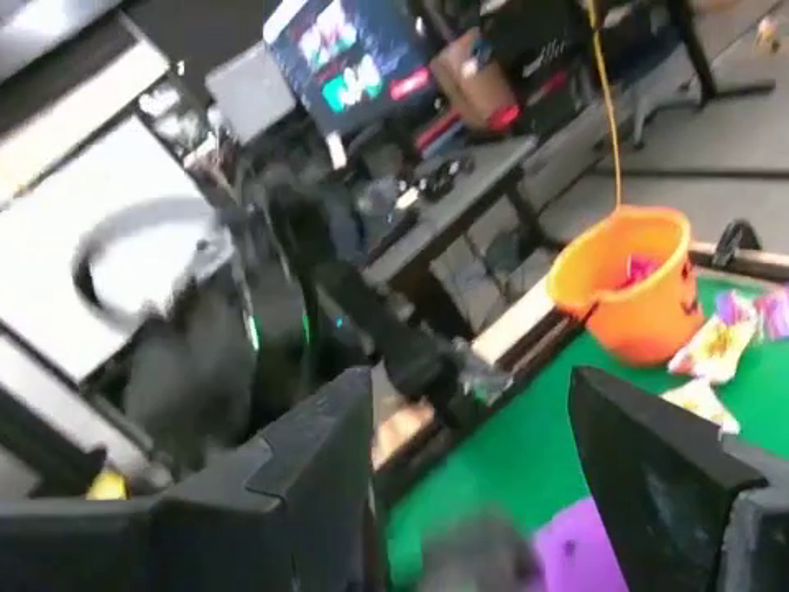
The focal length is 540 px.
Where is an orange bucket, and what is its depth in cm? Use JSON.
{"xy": [641, 319], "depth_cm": 57.5}
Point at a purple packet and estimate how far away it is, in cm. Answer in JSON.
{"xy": [784, 305], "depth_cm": 57.4}
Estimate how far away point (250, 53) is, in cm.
313.4
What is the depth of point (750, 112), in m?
2.809
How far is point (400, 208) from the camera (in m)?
1.173
